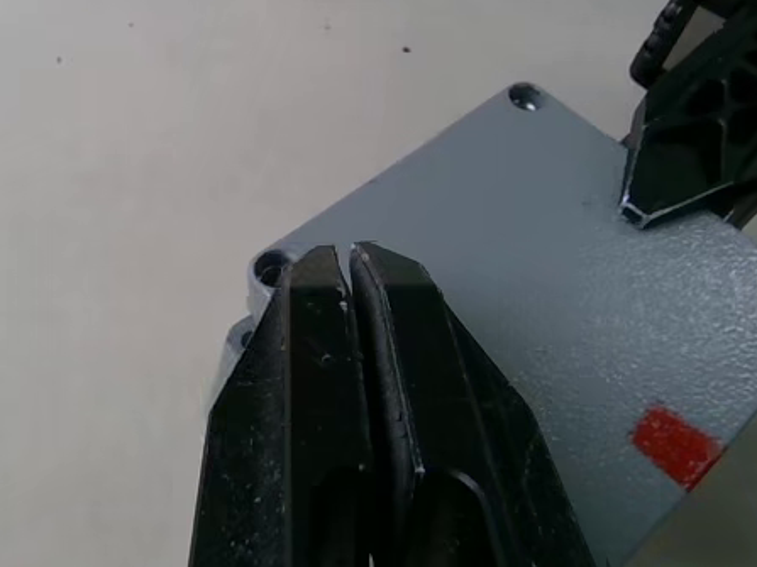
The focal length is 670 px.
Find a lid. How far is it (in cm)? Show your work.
Position in the image: (620, 366)
Edge pixels: (419, 149), (723, 448)
Size in pixels = √((723 - 419)² + (448 - 149)²) = 426 px
Real size ≈ 7.1 cm
Depth = focal length · real size / size in pixels = 670 · 7.1 / 426 = 11.2 cm
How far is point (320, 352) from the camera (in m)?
0.069
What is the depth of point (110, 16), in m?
0.245
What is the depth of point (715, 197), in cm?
12.8
